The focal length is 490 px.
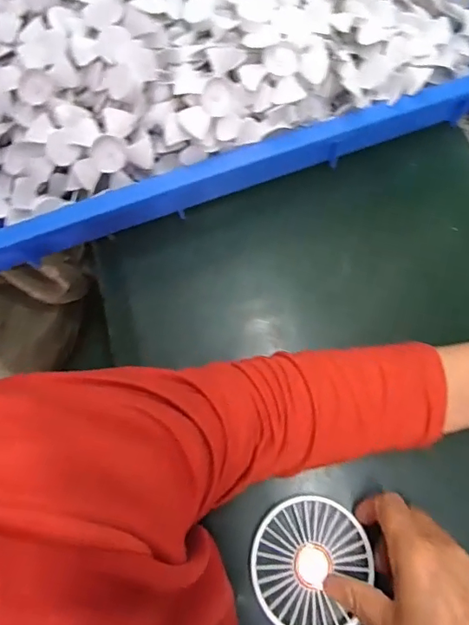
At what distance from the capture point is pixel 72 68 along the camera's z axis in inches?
16.30

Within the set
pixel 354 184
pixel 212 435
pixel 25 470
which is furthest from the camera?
pixel 354 184

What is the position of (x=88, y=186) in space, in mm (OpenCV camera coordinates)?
(-128, -112, 428)

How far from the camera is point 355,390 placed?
1.180 feet

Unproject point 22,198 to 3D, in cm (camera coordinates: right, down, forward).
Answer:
(-19.0, -10.4, 44.0)

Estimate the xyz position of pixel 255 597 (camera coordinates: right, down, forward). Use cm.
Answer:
(1.6, 19.6, 38.7)

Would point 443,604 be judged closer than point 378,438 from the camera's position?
Yes

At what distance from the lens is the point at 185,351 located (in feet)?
1.464

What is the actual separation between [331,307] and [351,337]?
1.27 inches

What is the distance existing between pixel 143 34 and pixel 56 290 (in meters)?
0.717

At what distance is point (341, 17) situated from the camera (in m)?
0.399

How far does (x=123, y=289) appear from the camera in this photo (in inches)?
17.83

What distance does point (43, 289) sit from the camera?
1.026 meters

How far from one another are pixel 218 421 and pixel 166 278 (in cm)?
18.2

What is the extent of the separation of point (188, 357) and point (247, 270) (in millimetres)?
96

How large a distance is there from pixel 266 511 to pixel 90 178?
30.5 cm

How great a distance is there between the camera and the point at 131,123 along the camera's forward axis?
1.320 feet

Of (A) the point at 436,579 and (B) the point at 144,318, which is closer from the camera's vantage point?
(A) the point at 436,579

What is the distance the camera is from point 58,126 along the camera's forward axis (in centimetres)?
42.2

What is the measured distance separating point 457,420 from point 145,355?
25.2 centimetres

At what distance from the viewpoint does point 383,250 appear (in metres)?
0.460

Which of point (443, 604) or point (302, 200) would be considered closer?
point (443, 604)

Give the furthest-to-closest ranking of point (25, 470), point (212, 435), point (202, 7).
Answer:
point (202, 7), point (212, 435), point (25, 470)
